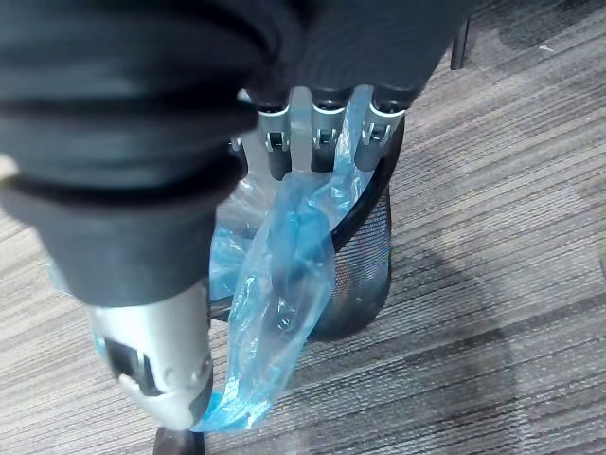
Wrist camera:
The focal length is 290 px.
(1) how much farther is pixel x=436, y=114 compared to pixel x=146, y=266
Give it in cm. Roughly is fine. Spell it out.
Solution: thirty-eight centimetres
(2) is pixel x=109, y=238 more distant from the lens than pixel x=349, y=346
Solution: no
(3) Quick one: pixel x=286, y=120 nearer the lens than pixel x=435, y=153?
Solution: yes
(4) What is the direct line distance between pixel x=435, y=153 and pixel x=286, y=120? Give it in cm. Roughly is fine. Spell it out.
Solution: thirty-three centimetres
